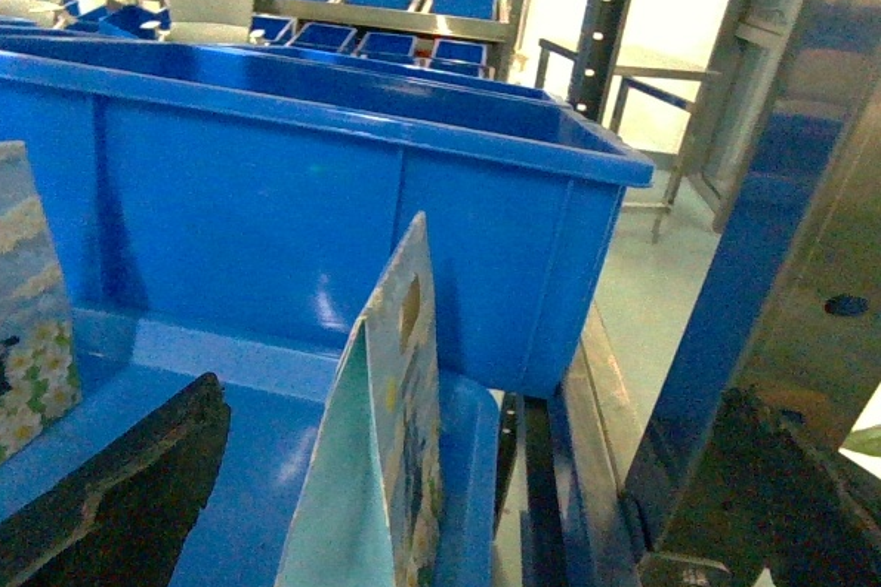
left or right to line up w/ the bag at (389, 358)? -> left
Is the bag at (389, 358) beyond where the jaws end up after a 3.8 in advance along their pointing direction? -> nope
